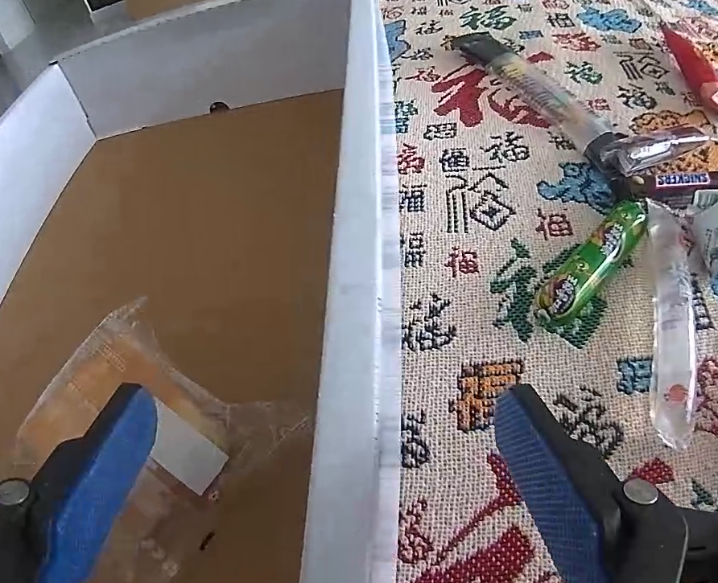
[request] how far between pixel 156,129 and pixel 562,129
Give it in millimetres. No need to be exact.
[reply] 348
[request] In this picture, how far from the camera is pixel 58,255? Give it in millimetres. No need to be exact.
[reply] 326
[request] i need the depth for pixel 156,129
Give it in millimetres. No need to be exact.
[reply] 415
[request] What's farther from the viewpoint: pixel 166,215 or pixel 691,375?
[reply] pixel 166,215
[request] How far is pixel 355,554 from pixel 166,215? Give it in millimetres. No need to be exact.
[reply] 291
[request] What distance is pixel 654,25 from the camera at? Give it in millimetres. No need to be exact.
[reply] 407
